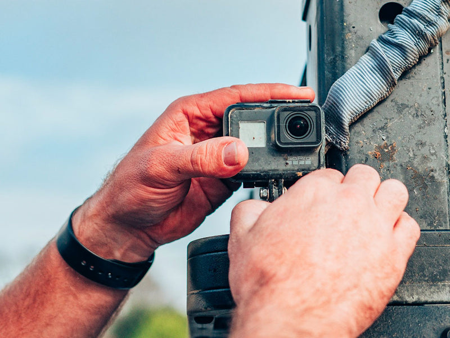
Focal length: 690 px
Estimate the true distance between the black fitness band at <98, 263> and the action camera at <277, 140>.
17.6 centimetres

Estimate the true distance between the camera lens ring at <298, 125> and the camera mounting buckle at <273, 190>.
4.0 centimetres

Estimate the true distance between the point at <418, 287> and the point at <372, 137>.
8.8 centimetres

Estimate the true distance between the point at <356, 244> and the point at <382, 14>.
15.5 centimetres

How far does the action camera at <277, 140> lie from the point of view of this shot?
40.2 centimetres

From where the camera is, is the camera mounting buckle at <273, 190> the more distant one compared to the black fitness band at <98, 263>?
no

